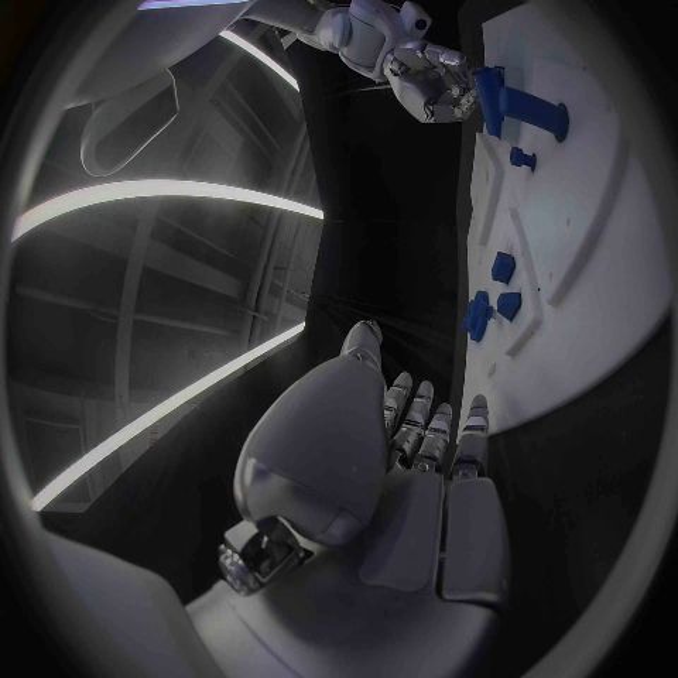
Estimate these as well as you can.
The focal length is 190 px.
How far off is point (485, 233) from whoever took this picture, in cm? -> 18.0 centimetres from the camera.
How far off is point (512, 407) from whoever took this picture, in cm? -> 9.5 centimetres from the camera.
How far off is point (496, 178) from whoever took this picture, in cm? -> 13.3 centimetres from the camera.
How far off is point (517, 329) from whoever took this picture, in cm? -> 9.4 centimetres from the camera.
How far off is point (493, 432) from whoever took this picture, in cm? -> 11.4 centimetres from the camera.
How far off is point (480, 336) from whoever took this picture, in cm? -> 17.8 centimetres from the camera.
